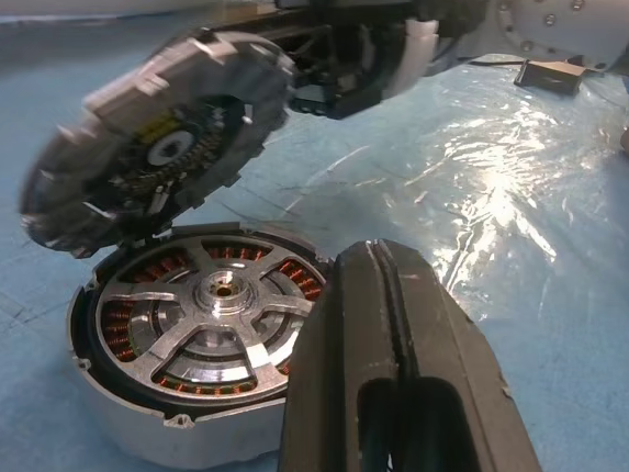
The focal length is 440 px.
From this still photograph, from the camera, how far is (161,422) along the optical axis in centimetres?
11.2

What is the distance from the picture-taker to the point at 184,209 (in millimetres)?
165

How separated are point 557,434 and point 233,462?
0.117 m

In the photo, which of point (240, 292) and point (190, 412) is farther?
point (240, 292)

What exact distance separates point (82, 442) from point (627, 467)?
18.4 centimetres

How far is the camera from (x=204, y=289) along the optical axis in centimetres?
14.8

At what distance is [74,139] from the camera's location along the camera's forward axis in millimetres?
103

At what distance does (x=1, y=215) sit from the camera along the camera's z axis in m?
0.227

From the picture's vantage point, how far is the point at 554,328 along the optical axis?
7.99 inches

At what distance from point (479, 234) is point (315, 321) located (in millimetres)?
216

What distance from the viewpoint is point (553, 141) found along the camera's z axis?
424 mm

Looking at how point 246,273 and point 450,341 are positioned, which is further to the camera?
point 246,273

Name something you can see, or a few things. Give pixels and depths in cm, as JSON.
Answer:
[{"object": "lid", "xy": [157, 148], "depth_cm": 12.7}, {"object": "spoked rotor", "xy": [223, 298], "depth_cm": 14.5}]

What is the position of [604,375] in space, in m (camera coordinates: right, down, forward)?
(0.126, 0.061, 0.183)

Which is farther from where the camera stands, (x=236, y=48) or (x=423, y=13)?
(x=423, y=13)

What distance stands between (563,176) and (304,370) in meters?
0.364

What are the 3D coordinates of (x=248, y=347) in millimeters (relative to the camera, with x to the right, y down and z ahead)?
(-20, 34, 132)

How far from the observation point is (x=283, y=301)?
149 millimetres
